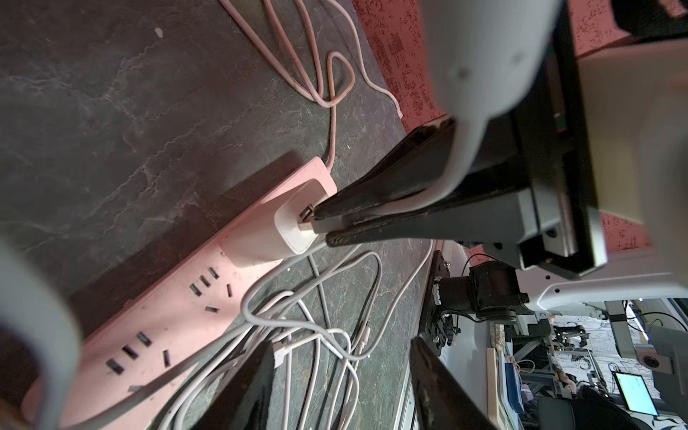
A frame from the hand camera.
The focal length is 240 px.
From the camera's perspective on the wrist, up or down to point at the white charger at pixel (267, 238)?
Direction: up.
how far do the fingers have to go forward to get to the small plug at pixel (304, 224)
The small plug at pixel (304, 224) is 2.0 inches ahead.
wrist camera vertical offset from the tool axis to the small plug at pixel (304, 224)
I'd say 0.9 inches up.
